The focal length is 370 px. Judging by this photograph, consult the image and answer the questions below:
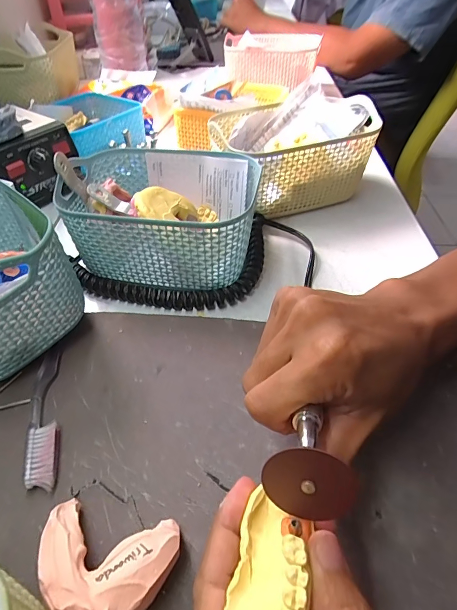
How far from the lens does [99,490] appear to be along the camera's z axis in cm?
21.3

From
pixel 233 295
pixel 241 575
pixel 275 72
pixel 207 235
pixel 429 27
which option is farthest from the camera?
pixel 429 27

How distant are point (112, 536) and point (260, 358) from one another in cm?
12.5

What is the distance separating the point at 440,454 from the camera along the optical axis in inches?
9.36

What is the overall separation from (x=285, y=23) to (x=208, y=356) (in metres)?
0.86

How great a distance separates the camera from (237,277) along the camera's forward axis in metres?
0.32

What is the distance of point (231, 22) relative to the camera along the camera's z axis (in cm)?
84.9

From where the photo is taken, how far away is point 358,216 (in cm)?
41.4

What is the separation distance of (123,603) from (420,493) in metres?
0.17

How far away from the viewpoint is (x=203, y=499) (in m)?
0.21

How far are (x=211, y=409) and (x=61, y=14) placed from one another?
0.82 metres

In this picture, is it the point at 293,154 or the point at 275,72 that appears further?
the point at 275,72

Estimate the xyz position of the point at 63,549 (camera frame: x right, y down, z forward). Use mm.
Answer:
(-79, 115, 172)

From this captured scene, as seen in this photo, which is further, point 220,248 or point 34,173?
point 34,173

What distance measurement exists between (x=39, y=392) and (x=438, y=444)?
0.858 ft

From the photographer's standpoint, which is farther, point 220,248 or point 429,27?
point 429,27

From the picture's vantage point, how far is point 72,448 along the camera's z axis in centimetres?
23.1

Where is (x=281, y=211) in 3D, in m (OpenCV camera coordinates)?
(0.055, -0.101, 0.399)

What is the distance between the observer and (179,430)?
0.24 m

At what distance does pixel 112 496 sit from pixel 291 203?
0.31 m

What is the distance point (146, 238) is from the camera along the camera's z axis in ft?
0.92

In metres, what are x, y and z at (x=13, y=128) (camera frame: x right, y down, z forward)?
(-0.233, -0.190, 0.365)

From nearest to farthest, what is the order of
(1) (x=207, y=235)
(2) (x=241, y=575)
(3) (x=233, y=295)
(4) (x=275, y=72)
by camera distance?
1. (2) (x=241, y=575)
2. (1) (x=207, y=235)
3. (3) (x=233, y=295)
4. (4) (x=275, y=72)
